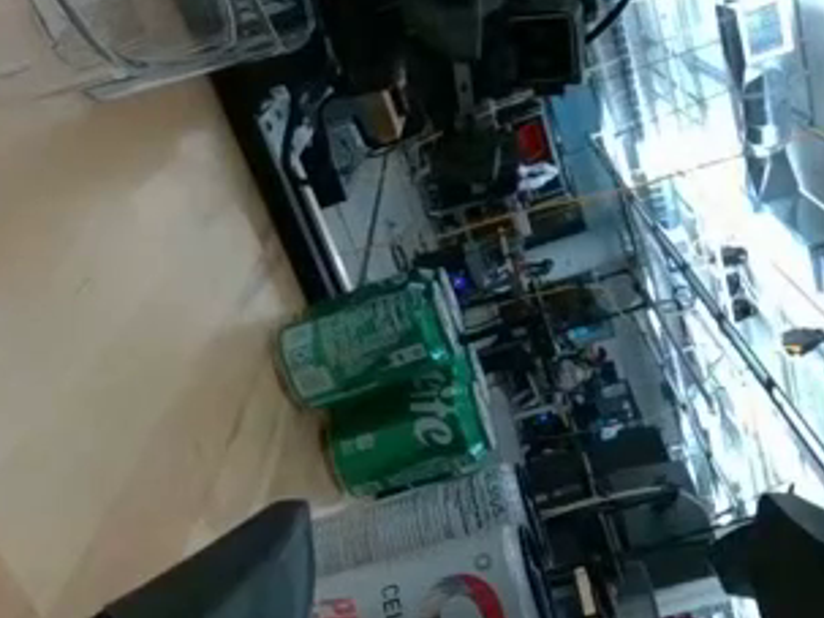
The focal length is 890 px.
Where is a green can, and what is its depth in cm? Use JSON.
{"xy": [409, 436], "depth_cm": 66.2}
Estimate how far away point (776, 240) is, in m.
4.959
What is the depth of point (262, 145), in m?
0.718
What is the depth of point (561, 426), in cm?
449.4
